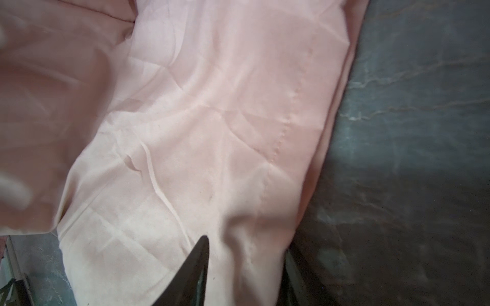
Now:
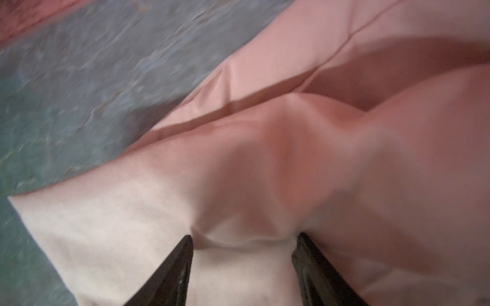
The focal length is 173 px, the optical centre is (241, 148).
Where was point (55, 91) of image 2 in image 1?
out of view
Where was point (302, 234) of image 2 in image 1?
moved
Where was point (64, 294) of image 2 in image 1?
out of view
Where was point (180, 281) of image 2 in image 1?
on the gripper
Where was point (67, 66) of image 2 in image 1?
out of view
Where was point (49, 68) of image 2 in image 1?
out of view
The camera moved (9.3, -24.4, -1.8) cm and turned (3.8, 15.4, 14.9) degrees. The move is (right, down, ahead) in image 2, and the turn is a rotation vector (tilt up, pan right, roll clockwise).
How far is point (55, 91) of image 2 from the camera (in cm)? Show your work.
Same point in image 1: out of view, so can't triangulate
Estimated depth ≈ 18.2 cm
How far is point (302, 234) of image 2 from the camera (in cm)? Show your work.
Same point in image 1: it moved, so can't triangulate
Estimated depth ≈ 9.2 cm
